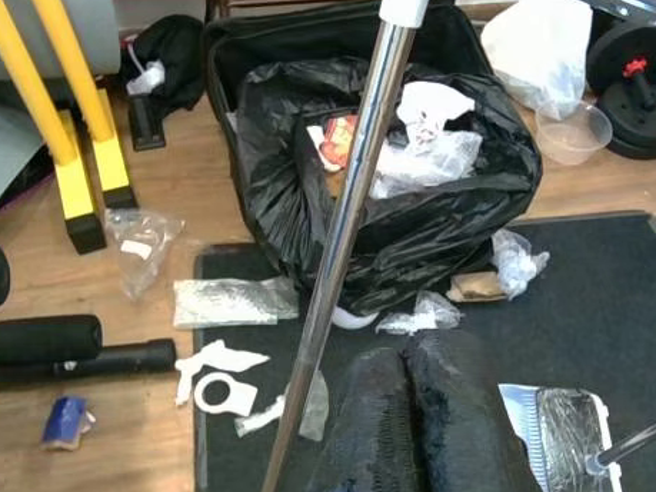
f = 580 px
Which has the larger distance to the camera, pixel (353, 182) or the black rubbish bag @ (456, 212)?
I'd go with the black rubbish bag @ (456, 212).
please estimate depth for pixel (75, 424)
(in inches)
Depth: 33.1 inches.
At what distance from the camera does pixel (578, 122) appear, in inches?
Estimated at 50.8 inches.
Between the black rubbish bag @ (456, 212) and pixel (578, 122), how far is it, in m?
Straight line: 0.558 meters.
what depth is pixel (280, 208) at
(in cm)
Around 83.5 centimeters.
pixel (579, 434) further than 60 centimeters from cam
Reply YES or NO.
YES
